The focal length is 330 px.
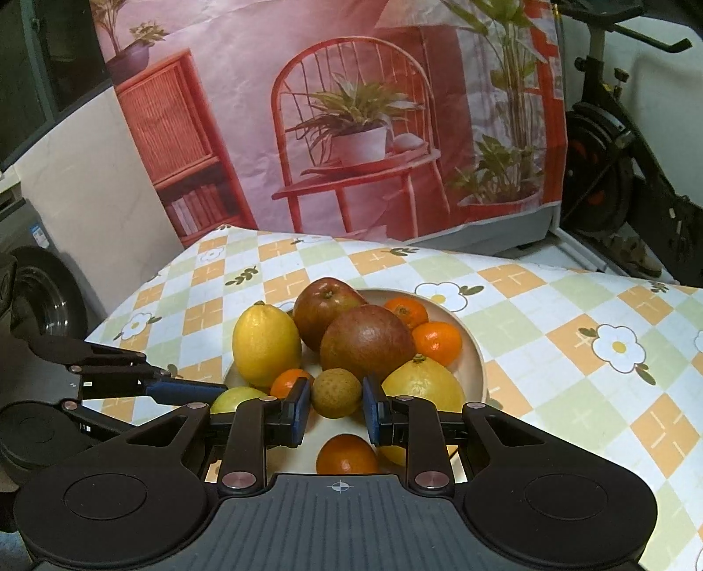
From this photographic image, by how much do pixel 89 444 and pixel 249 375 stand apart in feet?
0.486

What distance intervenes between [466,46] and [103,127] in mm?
1165

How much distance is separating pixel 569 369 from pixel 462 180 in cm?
80.1

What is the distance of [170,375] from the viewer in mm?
197

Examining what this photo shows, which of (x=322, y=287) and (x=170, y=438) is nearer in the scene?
(x=170, y=438)

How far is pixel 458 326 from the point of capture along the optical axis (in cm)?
24.0

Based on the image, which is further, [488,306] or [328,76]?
[328,76]

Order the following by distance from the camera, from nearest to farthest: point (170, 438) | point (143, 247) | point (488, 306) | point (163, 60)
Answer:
1. point (170, 438)
2. point (488, 306)
3. point (163, 60)
4. point (143, 247)

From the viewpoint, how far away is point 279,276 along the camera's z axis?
41.1 centimetres

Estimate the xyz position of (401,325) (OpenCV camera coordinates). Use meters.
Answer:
(0.041, 0.011, 0.204)

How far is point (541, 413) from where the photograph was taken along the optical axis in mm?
190

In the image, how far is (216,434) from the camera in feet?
0.292

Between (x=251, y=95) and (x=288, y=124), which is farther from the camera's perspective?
(x=288, y=124)

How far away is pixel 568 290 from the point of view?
0.270 m

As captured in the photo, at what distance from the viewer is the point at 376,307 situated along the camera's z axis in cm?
21.3

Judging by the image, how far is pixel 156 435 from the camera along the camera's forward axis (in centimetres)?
7.1

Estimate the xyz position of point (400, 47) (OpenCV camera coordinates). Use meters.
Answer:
(0.157, -0.641, 0.609)

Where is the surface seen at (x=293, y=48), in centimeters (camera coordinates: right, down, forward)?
(-9.9, -59.5, 57.7)

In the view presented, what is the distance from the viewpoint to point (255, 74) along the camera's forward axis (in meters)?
0.600

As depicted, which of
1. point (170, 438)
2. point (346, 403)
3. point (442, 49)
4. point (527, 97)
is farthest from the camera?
point (527, 97)

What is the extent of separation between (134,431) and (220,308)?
1.088 ft

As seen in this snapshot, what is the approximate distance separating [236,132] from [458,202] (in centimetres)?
65.6

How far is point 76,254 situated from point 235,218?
822mm
